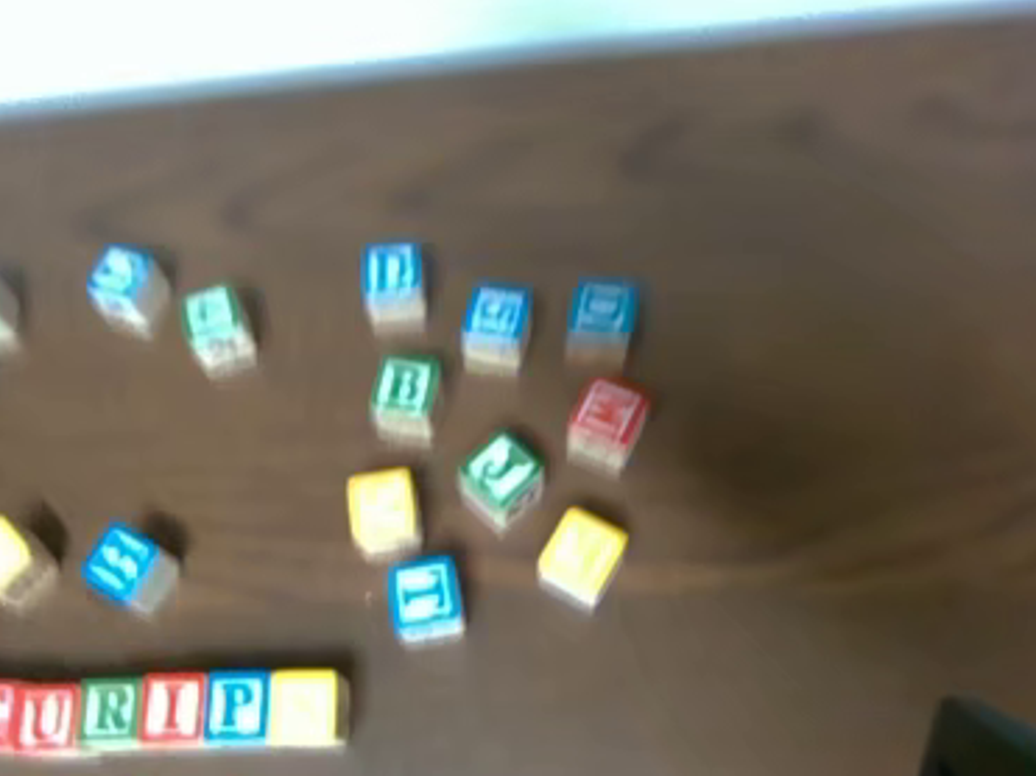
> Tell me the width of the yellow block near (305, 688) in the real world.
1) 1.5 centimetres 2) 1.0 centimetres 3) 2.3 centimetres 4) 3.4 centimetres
4
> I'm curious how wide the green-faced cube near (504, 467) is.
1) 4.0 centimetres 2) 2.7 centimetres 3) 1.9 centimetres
1
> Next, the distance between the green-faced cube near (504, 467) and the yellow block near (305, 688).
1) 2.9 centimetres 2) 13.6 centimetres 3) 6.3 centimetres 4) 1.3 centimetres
2
